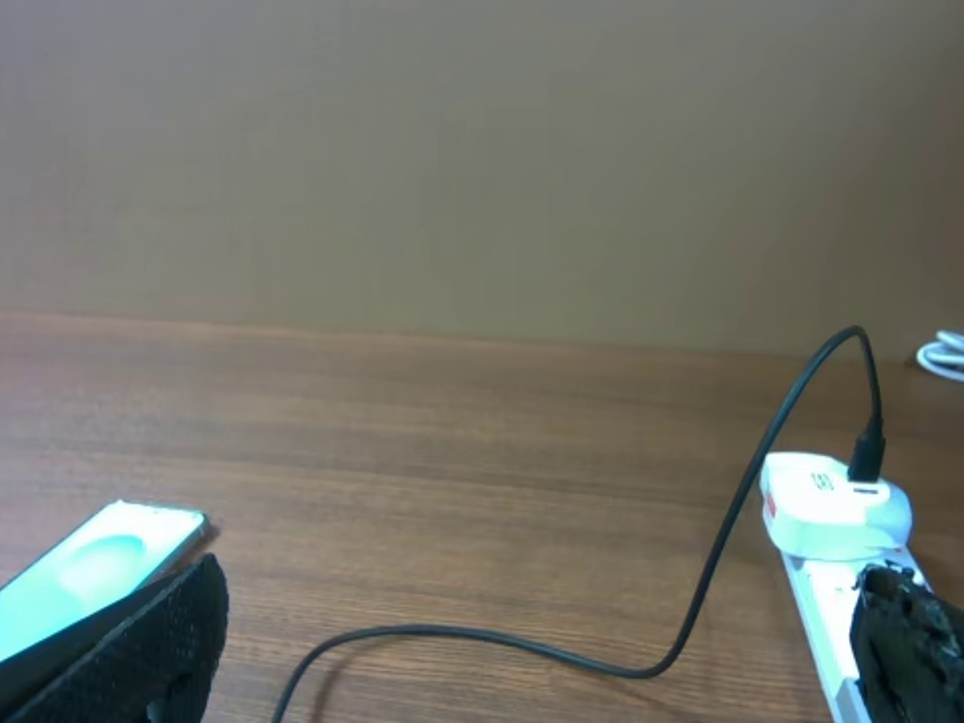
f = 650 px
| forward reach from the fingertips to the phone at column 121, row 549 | 20.5 centimeters |
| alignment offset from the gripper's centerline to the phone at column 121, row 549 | left by 23.2 centimeters; down by 17.0 centimeters |
